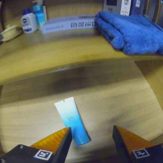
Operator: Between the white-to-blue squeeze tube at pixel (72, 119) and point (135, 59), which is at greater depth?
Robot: The white-to-blue squeeze tube at pixel (72, 119) is the farther one.
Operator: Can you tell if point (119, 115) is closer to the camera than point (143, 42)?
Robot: nope
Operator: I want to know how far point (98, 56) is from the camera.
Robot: The depth is 0.151 m.
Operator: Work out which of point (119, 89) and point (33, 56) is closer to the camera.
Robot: Point (33, 56) sits closer.
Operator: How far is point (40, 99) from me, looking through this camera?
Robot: I'd estimate 0.236 m.
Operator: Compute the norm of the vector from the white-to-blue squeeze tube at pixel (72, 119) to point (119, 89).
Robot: It comes to 0.147 m.
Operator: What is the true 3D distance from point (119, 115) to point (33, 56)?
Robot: Around 0.231 m, point to point.
